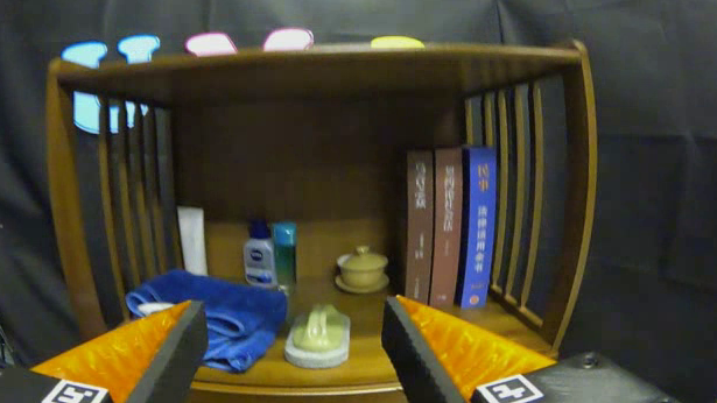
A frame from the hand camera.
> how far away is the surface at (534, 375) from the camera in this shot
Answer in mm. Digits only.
79
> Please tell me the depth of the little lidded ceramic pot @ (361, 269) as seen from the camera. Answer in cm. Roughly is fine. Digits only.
59
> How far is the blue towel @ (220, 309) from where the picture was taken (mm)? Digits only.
418
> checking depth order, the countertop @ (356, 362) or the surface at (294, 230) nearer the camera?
countertop @ (356, 362)
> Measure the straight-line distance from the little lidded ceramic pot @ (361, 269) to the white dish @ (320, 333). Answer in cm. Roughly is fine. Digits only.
19
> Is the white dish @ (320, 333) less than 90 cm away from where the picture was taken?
yes
